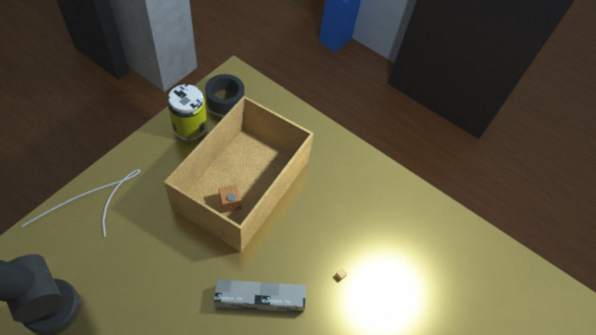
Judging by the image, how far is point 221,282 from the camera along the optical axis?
1021 mm

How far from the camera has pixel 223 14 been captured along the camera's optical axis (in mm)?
2671

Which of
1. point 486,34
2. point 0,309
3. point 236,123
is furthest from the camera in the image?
point 486,34

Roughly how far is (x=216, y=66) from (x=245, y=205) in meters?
1.453

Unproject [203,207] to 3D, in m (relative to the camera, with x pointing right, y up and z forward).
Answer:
(-0.200, -0.084, 1.026)

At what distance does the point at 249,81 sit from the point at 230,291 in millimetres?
625

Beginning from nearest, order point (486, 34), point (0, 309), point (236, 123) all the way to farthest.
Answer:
point (0, 309), point (236, 123), point (486, 34)

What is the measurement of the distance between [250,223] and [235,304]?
170 mm

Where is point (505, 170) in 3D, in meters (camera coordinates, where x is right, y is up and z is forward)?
(0.967, -0.014, 2.267)

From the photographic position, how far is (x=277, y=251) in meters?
1.110

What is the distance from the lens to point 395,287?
1.089 m

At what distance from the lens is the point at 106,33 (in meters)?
2.114

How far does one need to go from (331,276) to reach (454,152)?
1414 mm

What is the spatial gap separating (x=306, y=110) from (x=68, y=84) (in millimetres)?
1490

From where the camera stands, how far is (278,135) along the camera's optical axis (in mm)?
1232

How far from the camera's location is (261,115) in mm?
1207

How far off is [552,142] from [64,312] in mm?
2262

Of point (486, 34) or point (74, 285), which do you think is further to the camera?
point (486, 34)

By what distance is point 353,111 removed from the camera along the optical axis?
2.376 meters

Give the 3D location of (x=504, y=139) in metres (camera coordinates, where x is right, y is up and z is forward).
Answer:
(1.007, 0.138, 2.369)

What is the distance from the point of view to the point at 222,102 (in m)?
1.271

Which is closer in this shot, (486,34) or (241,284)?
(241,284)
